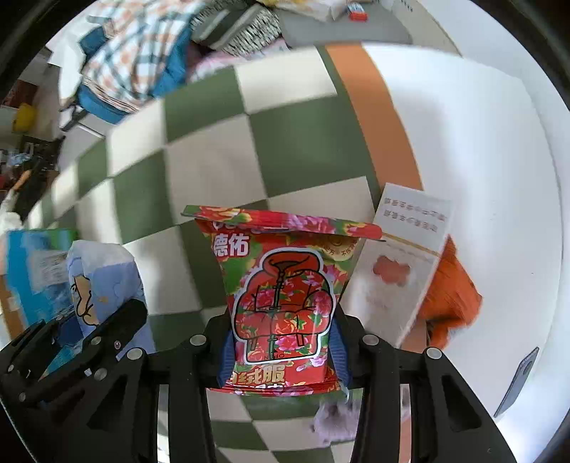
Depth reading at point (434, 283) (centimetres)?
It's 12.0 cm away.
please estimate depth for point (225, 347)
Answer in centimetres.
Point (225, 347) sits about 7.7 cm away.
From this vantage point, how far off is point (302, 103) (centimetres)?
Close to 14.2 cm.
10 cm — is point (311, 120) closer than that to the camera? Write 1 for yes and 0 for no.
0
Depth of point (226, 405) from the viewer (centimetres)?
Close to 17.3 cm.
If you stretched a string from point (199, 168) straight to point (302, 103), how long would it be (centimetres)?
9.3 cm or so.
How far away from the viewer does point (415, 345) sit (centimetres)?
Close to 15.1 cm.
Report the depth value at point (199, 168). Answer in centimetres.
That's 15.3 cm.
